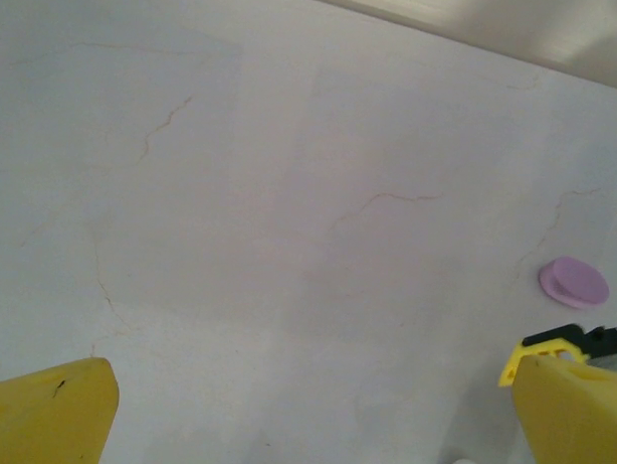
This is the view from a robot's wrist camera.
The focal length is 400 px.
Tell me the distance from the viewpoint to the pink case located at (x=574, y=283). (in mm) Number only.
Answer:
371
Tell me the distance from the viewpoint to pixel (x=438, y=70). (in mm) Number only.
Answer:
513
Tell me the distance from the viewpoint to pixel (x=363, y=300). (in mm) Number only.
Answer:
336
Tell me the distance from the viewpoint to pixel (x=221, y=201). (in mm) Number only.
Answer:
347
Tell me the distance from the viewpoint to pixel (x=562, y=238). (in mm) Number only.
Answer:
425
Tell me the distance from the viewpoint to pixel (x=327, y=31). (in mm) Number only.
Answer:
496
